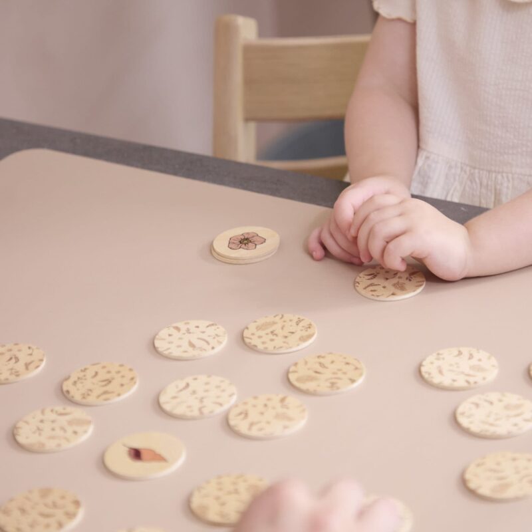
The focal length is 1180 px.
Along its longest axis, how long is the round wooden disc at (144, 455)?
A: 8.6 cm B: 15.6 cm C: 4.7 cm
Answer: C
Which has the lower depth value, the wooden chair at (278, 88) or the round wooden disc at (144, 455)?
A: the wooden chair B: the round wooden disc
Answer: B
